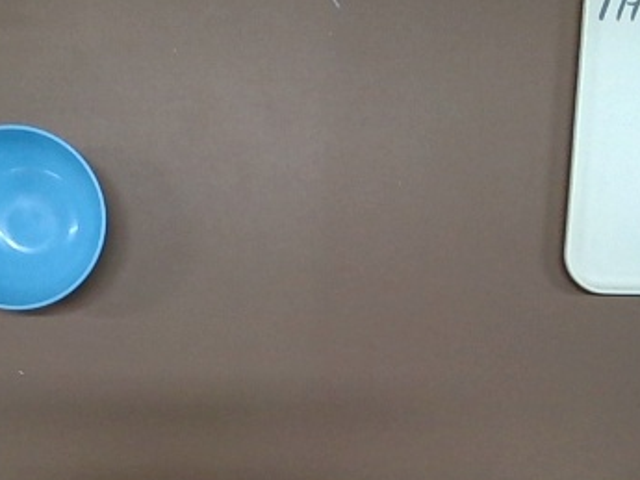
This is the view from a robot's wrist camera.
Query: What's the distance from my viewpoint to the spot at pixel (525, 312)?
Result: 616 mm.
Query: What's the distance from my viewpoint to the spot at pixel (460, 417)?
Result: 607 mm.
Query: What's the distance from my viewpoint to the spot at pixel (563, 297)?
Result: 620 mm.
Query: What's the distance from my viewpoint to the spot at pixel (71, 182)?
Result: 540 mm.
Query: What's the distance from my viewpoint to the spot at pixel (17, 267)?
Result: 540 mm.
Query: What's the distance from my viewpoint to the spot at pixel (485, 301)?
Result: 610 mm.
